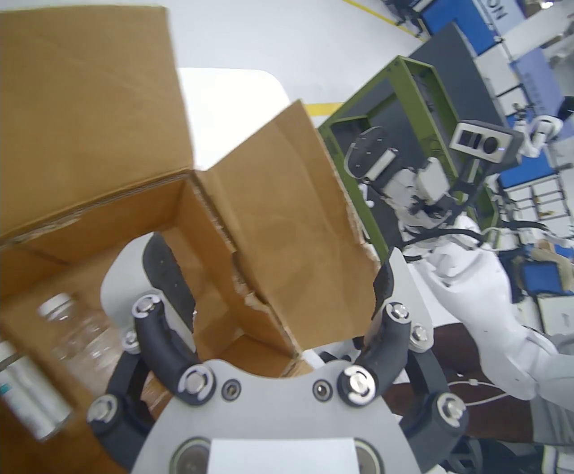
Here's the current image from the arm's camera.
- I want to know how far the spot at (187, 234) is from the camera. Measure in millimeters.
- Somewhere near 330 millimeters.
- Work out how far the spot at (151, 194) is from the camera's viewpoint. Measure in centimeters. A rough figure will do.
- Maybe 22 centimeters.
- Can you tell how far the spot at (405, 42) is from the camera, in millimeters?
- The camera is 3098 millimeters from the spot at (405, 42).
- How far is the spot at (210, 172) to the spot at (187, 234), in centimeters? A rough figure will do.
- Somewhere around 14 centimeters.
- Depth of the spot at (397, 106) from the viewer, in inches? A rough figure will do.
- The depth is 36 inches.
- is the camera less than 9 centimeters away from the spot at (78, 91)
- no
